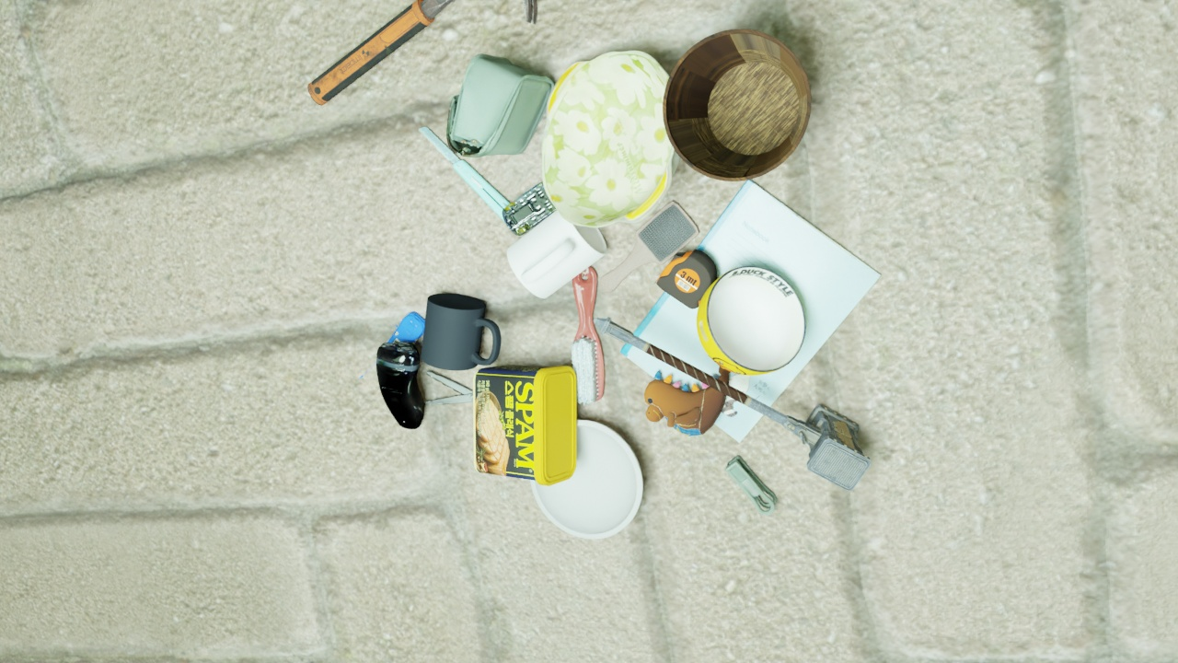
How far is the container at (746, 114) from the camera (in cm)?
83.4
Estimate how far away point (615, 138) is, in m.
0.88
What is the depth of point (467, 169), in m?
1.01
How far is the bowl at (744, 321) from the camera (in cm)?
91.7
